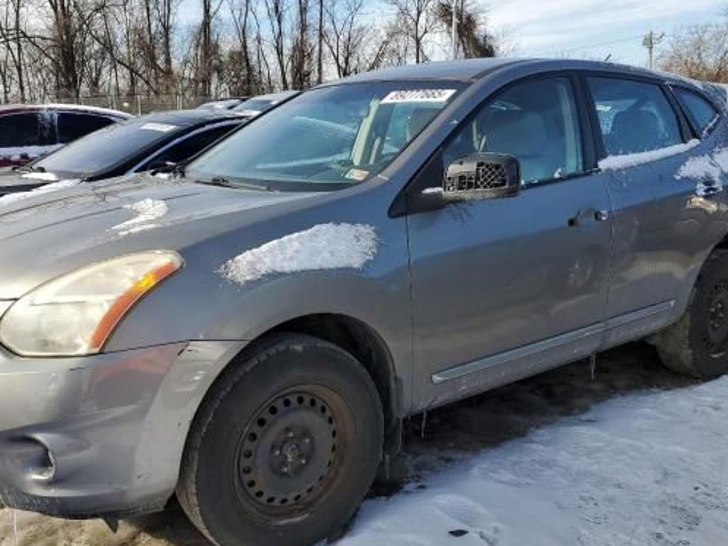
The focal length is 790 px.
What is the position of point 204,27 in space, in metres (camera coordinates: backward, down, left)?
(-41.15, -12.89, 8.37)

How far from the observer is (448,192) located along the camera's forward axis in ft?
9.48

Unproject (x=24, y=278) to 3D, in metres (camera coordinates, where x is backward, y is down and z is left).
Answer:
(-2.33, 0.02, 1.02)

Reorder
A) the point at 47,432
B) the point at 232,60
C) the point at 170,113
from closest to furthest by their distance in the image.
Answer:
the point at 47,432
the point at 170,113
the point at 232,60

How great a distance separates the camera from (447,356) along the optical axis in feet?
9.81

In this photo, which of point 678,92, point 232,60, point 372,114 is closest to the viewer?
point 372,114

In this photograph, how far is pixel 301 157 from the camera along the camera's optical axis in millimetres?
3324

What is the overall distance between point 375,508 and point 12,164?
5.74 meters

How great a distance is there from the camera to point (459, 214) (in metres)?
3.00

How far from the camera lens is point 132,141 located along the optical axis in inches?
227

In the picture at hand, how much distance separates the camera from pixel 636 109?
13.3 ft

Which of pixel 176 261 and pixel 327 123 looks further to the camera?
pixel 327 123

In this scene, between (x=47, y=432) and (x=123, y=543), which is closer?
(x=47, y=432)

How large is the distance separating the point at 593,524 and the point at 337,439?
98 centimetres

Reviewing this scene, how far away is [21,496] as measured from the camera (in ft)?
7.31

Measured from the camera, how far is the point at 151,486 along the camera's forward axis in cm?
229

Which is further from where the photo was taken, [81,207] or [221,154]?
[221,154]

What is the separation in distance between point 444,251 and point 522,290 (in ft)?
1.53

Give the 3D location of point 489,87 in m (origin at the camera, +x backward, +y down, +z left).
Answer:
(-3.31, -0.77, -0.52)

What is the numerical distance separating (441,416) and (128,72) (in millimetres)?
40688

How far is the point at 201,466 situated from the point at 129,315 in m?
0.51

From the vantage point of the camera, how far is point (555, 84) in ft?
11.9

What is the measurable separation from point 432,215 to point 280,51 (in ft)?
138
